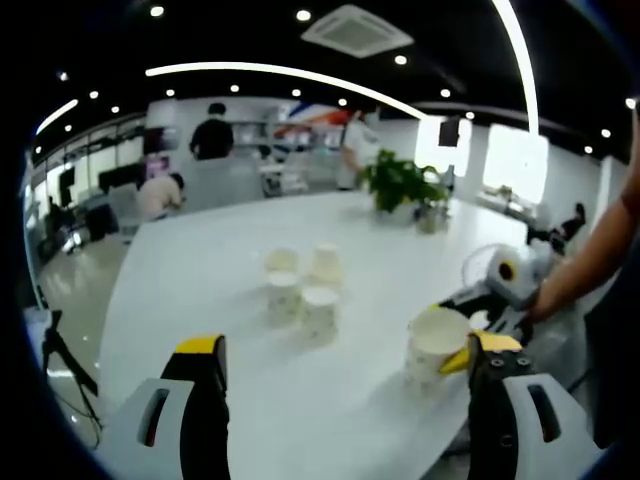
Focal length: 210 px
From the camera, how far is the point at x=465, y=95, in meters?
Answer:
3.183 meters or so.
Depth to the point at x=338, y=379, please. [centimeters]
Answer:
Roughly 26.0 centimeters.
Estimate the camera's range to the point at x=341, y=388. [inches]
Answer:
9.7 inches from the camera.
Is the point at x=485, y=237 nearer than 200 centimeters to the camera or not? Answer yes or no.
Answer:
yes
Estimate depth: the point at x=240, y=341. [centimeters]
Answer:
29.7 centimeters.
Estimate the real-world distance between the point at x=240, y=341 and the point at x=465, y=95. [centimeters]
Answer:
~534.5 centimeters
